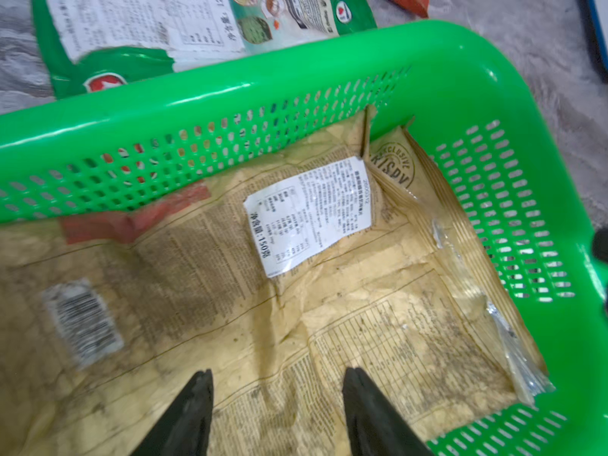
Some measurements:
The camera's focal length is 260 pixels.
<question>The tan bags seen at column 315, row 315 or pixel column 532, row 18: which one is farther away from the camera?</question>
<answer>Measured from the camera, the farther of the tan bags seen at column 315, row 315 and pixel column 532, row 18 is pixel column 532, row 18.</answer>
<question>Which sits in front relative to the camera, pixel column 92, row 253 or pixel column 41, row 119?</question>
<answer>Between pixel column 92, row 253 and pixel column 41, row 119, the one that comes first in depth is pixel column 41, row 119.</answer>
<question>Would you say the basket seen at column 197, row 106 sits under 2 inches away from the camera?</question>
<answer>Nope.</answer>
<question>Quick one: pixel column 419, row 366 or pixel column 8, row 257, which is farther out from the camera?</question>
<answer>Out of pixel column 8, row 257 and pixel column 419, row 366, the one further from the camera is pixel column 419, row 366.</answer>
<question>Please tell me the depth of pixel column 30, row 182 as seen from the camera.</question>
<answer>The depth of pixel column 30, row 182 is 3.9 inches.</answer>
